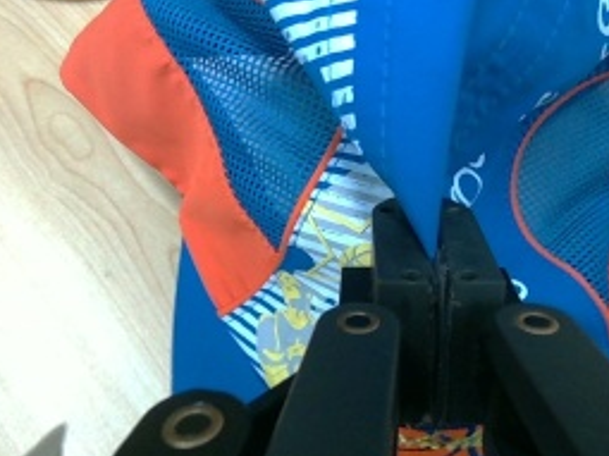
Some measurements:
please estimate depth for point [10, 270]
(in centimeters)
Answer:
From where the picture was taken, point [10, 270] is about 22.3 cm away.
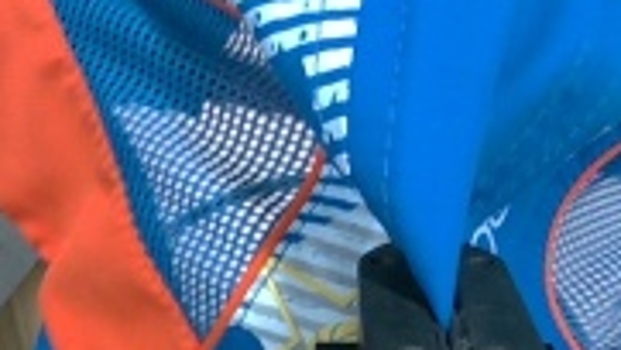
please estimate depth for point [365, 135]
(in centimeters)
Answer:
From where the picture was taken, point [365, 135] is about 9.6 cm away.
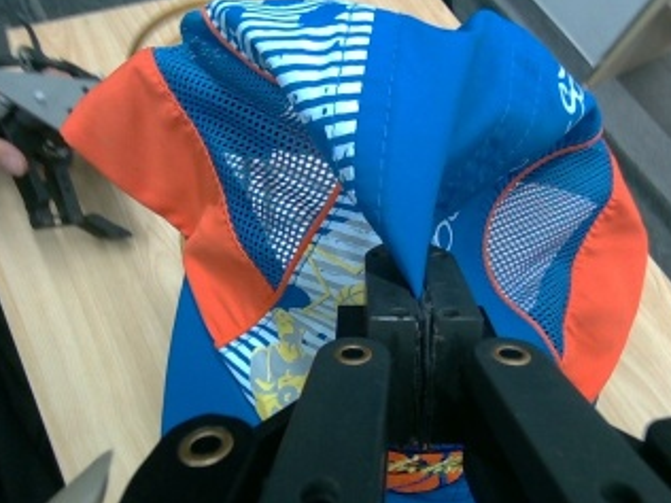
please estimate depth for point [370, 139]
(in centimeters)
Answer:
From where the picture was taken, point [370, 139] is about 9.4 cm away.
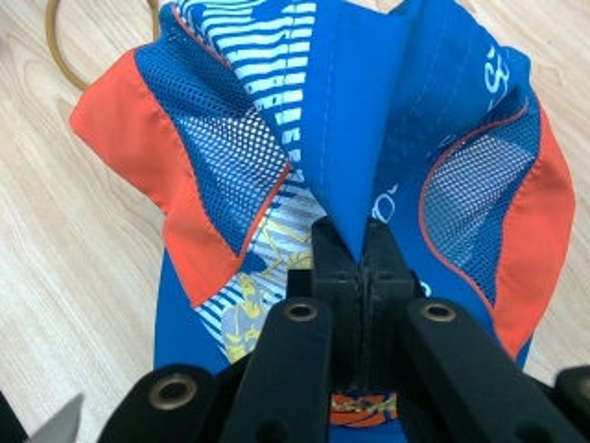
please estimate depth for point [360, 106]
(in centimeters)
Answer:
From where the picture was taken, point [360, 106] is about 9.5 cm away.
